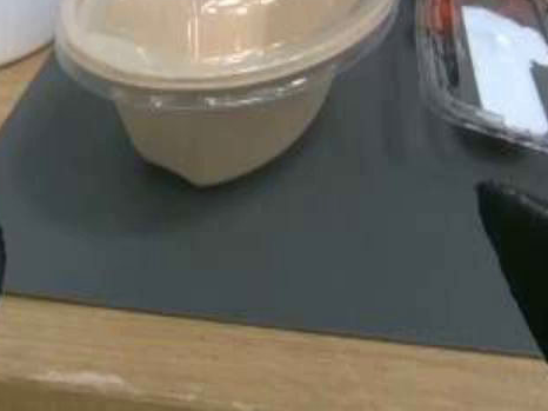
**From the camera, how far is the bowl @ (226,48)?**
Maybe 230 millimeters.

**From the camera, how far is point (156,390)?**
Maybe 199 millimeters.

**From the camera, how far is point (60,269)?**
Maybe 234 millimeters.

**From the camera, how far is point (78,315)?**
Maybe 219 millimeters.

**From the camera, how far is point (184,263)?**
Maybe 242 millimeters.

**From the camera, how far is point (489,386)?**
Maybe 212 millimeters.

